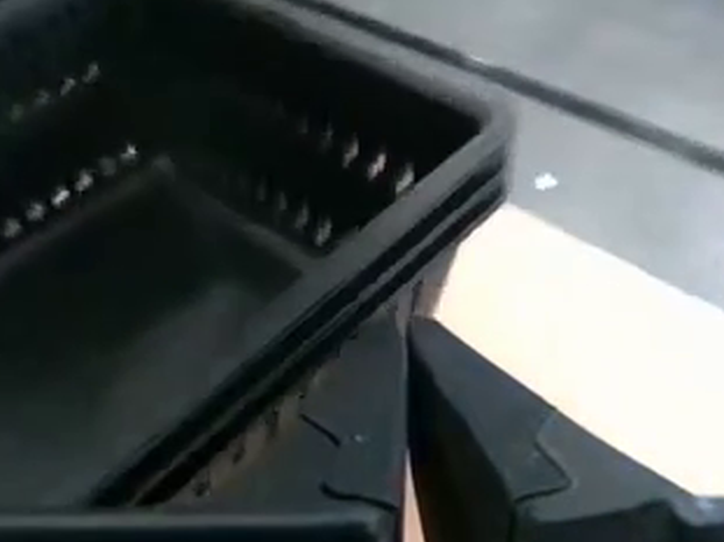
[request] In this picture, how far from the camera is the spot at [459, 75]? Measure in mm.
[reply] 1781 millimetres
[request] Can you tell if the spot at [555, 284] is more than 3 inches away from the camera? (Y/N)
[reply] Y
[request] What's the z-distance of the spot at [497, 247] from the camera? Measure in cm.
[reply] 18.1 centimetres
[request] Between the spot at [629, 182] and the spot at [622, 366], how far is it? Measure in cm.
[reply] 144.1 centimetres
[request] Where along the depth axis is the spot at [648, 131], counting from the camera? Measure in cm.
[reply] 160.7 centimetres
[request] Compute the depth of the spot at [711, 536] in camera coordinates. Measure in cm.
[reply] 3.7 centimetres
